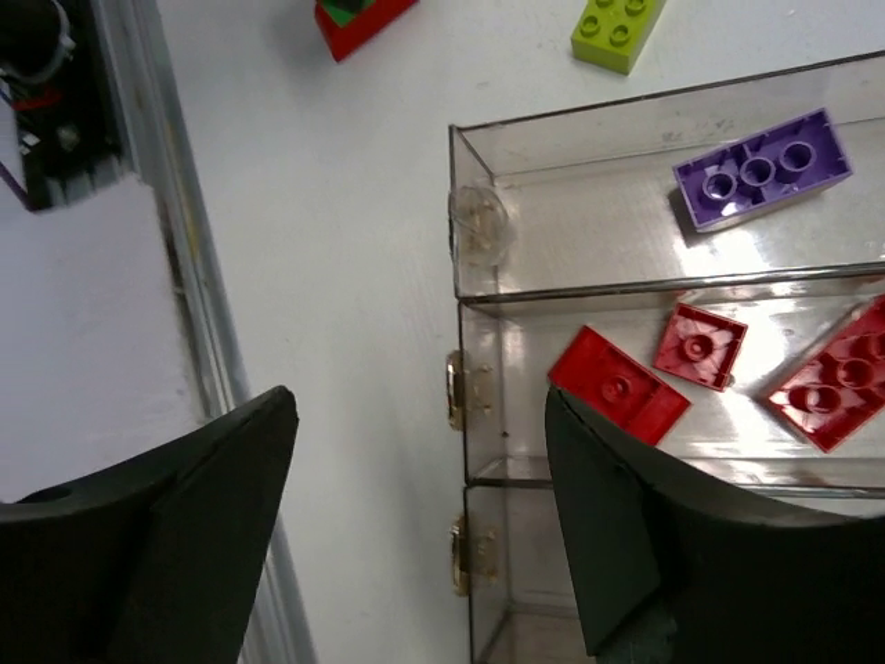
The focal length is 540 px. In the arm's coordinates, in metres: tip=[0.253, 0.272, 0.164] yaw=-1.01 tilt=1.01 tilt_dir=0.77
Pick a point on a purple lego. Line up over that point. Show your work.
Purple lego: at (736, 183)
Spot straight below the gripper: (519, 395)
Offset right in the picture ≈ 0.105 m
Offset up in the picture ≈ 0.098 m
Picture right, in the arm's axes = (cos(yaw), sin(yaw)) = (cos(-1.01), sin(-1.01)) = (0.532, -0.847)
Picture up, in the arm's axes = (-sin(yaw), cos(yaw)) = (0.847, 0.532)
Move = offset right * picture right + offset up * picture up = 0.105 * (0.532, -0.847) + 0.098 * (0.847, 0.532) = (0.139, -0.037) m
Target = tip + move = (0.253, 0.272) + (0.139, -0.037) = (0.392, 0.235) m
Length of the move = sqrt(0.139^2 + (-0.037)^2) = 0.144 m
Lined up already (within 0.02 m)? 0.144 >= 0.02, so no
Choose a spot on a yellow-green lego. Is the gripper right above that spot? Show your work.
Yellow-green lego: at (610, 35)
Spot straight below the gripper: (519, 395)
Offset right in the picture ≈ 0.052 m
Offset up in the picture ≈ 0.174 m
Picture right, in the arm's axes = (cos(yaw), sin(yaw)) = (cos(-1.01), sin(-1.01)) = (0.532, -0.847)
Picture up, in the arm's axes = (-sin(yaw), cos(yaw)) = (0.847, 0.532)
Move = offset right * picture right + offset up * picture up = 0.052 * (0.532, -0.847) + 0.174 * (0.847, 0.532) = (0.175, 0.049) m
Target = tip + move = (0.253, 0.272) + (0.175, 0.049) = (0.428, 0.321) m
Length of the move = sqrt(0.175^2 + 0.049^2) = 0.182 m
Lined up (within 0.02 m)? 0.182 >= 0.02, so no
